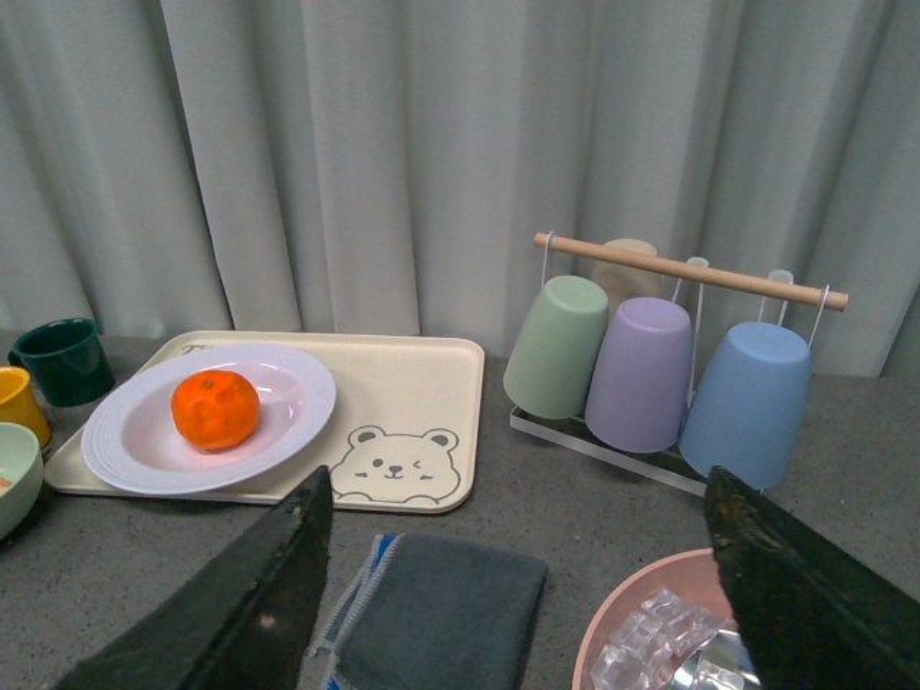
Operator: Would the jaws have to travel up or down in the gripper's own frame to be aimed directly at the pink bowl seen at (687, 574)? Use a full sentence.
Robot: To aim directly at the pink bowl seen at (687, 574), the end effector must shift, in its own frame, down.
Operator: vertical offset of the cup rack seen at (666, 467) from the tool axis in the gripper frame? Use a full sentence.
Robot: The gripper's vertical error to the cup rack seen at (666, 467), expressed in its own frame, is 262 mm down.
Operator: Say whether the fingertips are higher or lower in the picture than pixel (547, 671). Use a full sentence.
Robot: In the picture, the fingertips appear higher than pixel (547, 671).
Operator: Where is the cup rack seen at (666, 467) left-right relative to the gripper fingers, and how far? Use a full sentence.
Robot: The lateral offset of the cup rack seen at (666, 467) from the gripper fingertips is 167 mm right.
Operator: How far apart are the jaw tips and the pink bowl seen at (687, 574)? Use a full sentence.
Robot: The separation between the fingertips and the pink bowl seen at (687, 574) measures 258 mm.
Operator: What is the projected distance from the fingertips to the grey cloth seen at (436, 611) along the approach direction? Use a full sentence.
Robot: Depth-wise, along the approach, the grey cloth seen at (436, 611) lies in front of the fingers by 158 mm.
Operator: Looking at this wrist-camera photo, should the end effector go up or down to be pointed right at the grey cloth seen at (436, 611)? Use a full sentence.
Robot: To face the grey cloth seen at (436, 611) head-on, the arm should shift in its camera frame down.
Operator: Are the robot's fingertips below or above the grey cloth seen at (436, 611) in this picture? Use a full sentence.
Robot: The robot's fingertips appear above the grey cloth seen at (436, 611) in the picture.
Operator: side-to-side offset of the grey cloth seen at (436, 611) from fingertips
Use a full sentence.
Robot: Measured sideways from the fingers, the position of the grey cloth seen at (436, 611) is 24 mm left.
